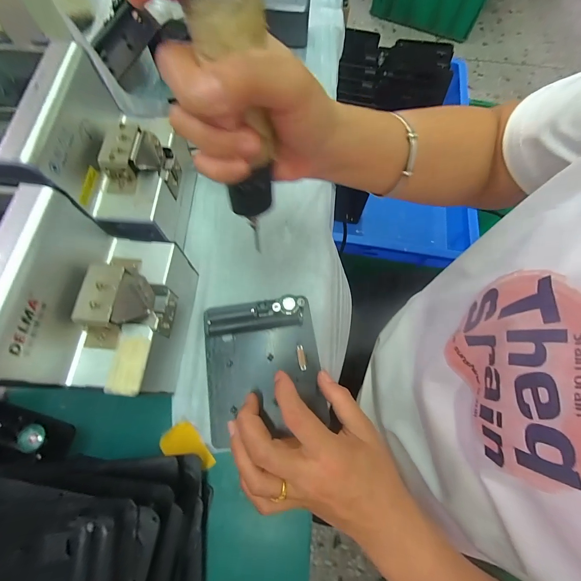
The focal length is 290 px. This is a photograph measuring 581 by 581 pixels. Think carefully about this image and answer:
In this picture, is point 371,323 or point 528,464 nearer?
point 528,464

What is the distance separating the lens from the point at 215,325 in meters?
0.295

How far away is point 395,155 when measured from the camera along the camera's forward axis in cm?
24.0

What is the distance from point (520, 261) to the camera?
0.218m

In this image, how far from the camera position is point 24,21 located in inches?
10.96

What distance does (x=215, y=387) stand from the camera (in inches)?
11.21

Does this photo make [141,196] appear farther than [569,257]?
Yes

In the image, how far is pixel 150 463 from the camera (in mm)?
227

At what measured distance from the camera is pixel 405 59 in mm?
660

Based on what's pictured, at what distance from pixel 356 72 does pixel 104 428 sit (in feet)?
2.568

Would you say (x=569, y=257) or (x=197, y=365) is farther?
(x=197, y=365)

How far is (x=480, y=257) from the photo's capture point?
0.913 feet

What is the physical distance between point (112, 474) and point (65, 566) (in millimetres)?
51

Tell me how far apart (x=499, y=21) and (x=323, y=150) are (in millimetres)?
2233

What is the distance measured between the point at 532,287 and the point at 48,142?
34.8cm

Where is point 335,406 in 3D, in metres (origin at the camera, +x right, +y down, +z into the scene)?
(0.039, 0.100, 0.255)

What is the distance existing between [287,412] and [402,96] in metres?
0.718

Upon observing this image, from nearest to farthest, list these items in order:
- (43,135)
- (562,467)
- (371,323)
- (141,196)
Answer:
(562,467) → (43,135) → (141,196) → (371,323)

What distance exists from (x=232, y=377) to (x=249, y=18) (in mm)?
265

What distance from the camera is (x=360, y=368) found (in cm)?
75.8

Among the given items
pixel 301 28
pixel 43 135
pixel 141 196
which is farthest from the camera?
pixel 301 28

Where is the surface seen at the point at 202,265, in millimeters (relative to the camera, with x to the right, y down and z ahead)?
(-97, -27, 323)

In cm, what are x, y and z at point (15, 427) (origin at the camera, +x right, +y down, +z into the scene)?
(-24.8, 12.3, 26.5)
